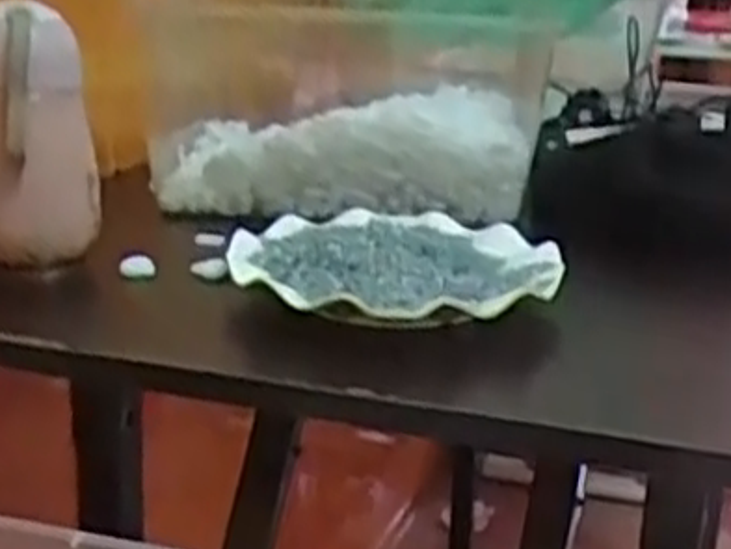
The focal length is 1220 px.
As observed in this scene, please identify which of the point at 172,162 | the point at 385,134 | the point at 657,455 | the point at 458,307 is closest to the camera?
the point at 657,455

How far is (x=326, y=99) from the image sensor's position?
1.289m

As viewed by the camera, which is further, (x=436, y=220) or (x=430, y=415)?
(x=436, y=220)

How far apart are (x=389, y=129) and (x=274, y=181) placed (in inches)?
3.53

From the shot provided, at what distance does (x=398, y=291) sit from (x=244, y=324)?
0.285 feet

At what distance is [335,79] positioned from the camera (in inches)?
48.51

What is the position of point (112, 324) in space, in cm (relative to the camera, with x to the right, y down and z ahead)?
(-15.1, 3.0, 73.7)

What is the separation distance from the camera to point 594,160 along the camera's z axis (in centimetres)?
95.2

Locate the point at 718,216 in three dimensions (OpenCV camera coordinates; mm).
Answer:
(264, -43, 901)

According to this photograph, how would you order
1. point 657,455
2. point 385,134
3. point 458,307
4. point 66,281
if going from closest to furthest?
1. point 657,455
2. point 458,307
3. point 66,281
4. point 385,134

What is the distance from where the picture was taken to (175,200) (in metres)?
0.894

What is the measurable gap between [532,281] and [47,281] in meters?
0.286

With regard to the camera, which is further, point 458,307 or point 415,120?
point 415,120

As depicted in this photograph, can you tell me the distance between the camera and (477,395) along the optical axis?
27.85 inches

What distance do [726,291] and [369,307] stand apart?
0.398 m

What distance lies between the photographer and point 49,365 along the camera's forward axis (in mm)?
631

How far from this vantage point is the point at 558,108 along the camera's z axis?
3.716 ft

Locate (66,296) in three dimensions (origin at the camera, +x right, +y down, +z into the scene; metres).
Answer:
(-0.177, 0.013, 0.732)

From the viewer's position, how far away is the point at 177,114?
3.991 feet

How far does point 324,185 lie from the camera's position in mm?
873

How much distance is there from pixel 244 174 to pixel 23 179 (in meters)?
0.213

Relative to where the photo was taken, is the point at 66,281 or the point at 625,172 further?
the point at 625,172

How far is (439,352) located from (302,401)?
10.7 cm
